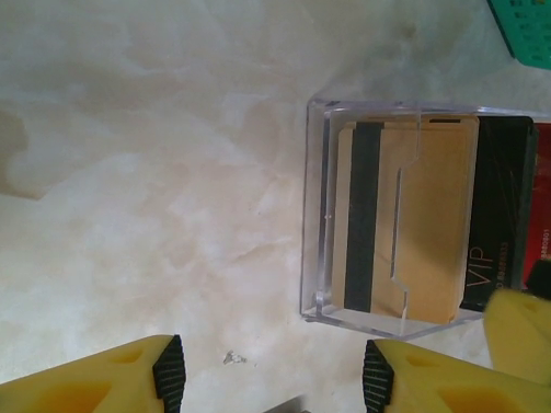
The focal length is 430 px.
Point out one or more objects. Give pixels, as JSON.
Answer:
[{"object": "clear box", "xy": [319, 209]}]

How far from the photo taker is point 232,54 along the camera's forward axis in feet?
0.545

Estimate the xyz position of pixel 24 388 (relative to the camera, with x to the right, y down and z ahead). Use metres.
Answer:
(-0.039, 0.029, 0.067)

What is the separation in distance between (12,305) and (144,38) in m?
0.094

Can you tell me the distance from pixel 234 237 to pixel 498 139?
0.406 feet

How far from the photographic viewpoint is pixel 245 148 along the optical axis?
0.176 meters

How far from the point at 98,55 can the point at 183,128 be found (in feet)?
0.123

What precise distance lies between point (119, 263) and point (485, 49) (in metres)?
0.280

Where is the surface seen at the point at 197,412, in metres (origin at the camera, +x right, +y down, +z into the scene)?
(-0.032, 0.085, 0.178)

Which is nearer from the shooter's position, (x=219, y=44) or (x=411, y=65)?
(x=219, y=44)

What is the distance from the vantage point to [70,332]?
0.141 meters

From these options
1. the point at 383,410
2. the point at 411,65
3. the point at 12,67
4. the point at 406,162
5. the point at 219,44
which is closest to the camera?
the point at 383,410

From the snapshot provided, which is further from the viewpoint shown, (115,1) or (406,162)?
(406,162)

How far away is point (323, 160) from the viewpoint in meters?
0.206

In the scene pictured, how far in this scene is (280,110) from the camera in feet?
0.608

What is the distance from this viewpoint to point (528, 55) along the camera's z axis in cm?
30.9

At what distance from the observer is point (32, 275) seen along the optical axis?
131 millimetres

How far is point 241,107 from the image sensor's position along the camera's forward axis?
0.566ft
